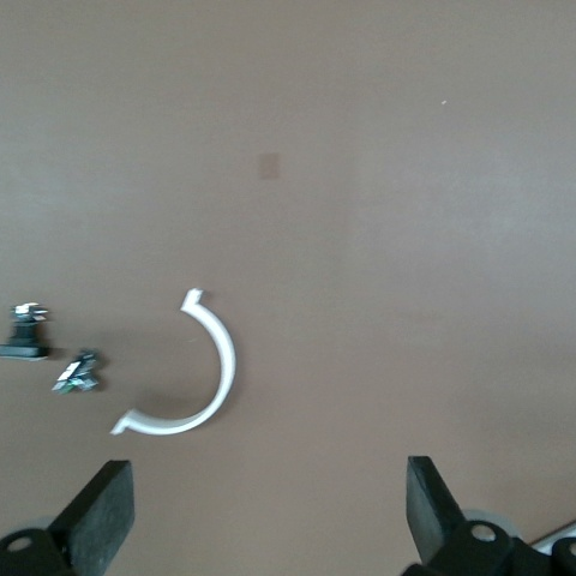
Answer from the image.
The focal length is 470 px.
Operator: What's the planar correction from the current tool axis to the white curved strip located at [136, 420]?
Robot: Move 7.4 in left and 4.8 in down.
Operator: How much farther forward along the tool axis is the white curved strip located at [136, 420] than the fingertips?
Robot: Something like 14.9 in.
